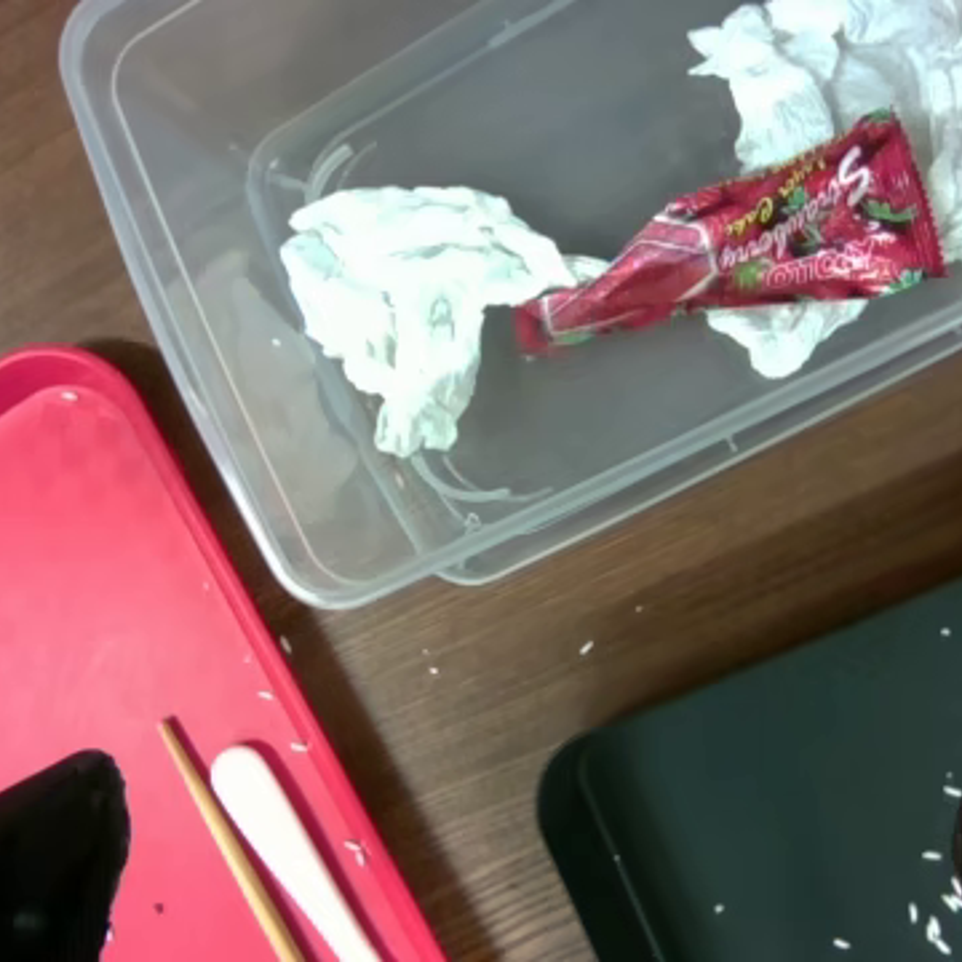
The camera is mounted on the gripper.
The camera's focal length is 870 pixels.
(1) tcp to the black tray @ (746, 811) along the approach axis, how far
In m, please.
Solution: About 0.153 meters
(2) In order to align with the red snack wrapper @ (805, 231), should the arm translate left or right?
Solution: Right
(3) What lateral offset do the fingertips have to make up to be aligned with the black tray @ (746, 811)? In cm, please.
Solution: Right: 7.0 centimeters
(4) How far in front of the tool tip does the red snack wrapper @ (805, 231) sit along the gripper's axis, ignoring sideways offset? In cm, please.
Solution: About 20.7 centimeters
